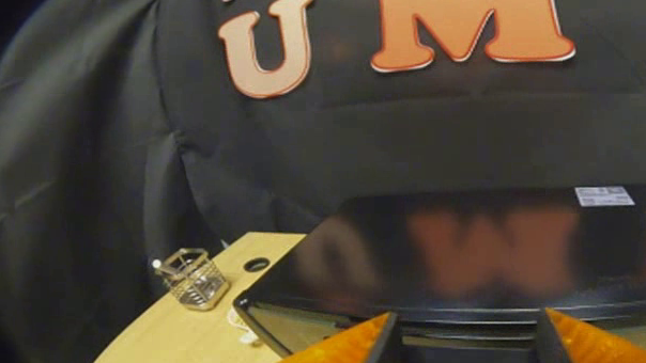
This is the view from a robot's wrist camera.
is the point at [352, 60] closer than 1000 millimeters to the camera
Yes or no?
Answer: Yes
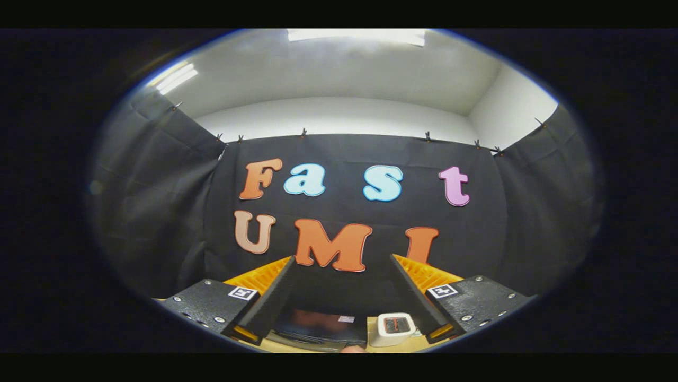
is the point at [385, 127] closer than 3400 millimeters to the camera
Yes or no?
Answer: Yes
